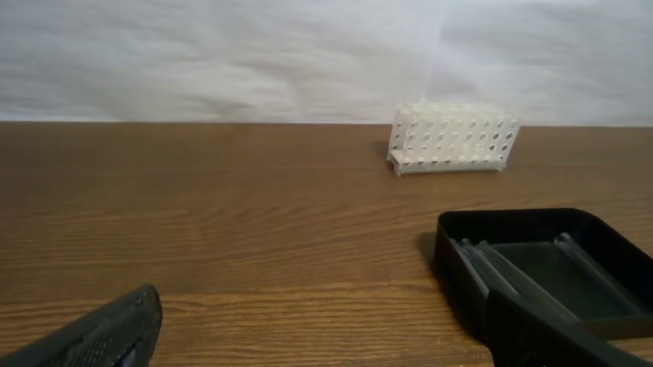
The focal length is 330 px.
The direct distance between the rack at (453, 138) and the tray at (455, 250) works out to 21.7 cm.
The true length of the rack, not its pixel size, is 17.8 cm.
The width across the rack works out to 9.8 cm.
